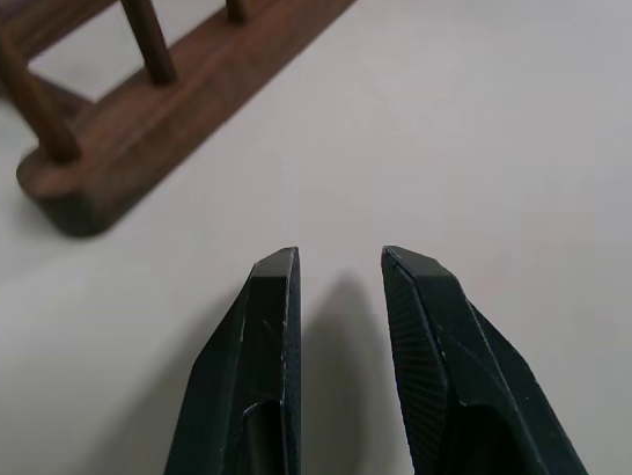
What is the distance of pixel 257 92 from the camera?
0.556 ft

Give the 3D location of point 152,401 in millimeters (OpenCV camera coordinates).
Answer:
(-38, 38, 105)

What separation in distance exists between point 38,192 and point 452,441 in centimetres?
11.3

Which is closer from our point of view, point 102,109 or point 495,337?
point 495,337

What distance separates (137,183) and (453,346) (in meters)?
0.10

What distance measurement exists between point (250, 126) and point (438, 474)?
129mm

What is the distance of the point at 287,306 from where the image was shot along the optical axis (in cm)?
7.5

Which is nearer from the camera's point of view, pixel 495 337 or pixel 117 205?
pixel 495 337

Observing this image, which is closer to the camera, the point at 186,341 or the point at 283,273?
the point at 283,273

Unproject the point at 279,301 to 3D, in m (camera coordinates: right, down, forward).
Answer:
(-0.006, 0.010, 0.075)

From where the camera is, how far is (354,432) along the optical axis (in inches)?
3.80

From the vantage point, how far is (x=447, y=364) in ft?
0.21

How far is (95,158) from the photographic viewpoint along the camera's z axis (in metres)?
0.12

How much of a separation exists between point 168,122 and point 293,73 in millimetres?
65

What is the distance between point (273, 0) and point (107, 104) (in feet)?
0.24

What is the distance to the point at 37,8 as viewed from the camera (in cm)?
18.3

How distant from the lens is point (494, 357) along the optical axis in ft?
0.22

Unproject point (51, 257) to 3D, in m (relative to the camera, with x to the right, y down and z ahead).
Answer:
(-0.078, 0.006, 0.131)

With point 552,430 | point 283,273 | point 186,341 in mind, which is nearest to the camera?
point 552,430

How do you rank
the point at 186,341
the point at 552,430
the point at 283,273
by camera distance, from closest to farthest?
the point at 552,430 < the point at 283,273 < the point at 186,341

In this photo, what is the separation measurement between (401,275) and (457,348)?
2.0 centimetres

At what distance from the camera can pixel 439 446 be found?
65mm

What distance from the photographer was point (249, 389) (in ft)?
0.20
